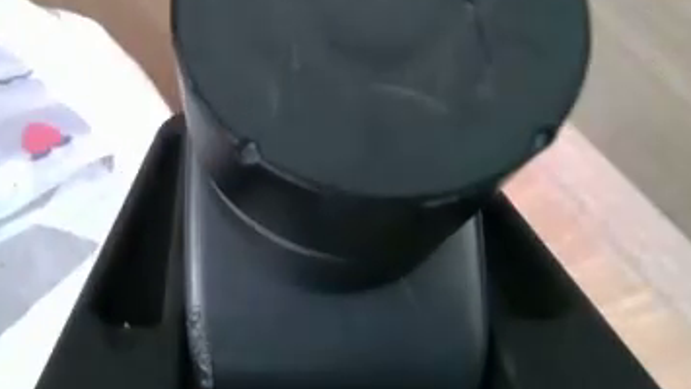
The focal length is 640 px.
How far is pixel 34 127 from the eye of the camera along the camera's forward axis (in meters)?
0.33

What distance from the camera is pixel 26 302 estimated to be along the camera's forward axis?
30.8 cm

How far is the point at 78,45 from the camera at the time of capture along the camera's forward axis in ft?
1.06

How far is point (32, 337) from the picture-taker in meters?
0.30

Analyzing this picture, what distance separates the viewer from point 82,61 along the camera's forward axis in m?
0.32
